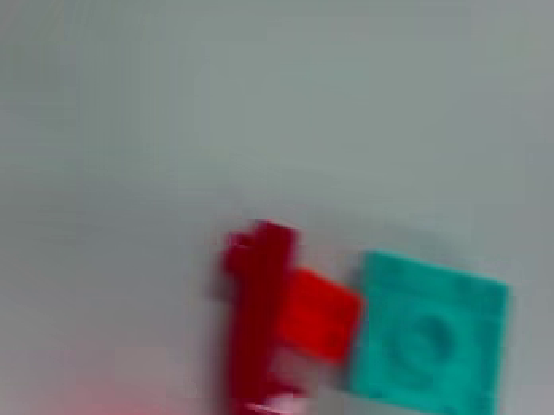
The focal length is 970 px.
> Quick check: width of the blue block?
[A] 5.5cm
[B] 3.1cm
B
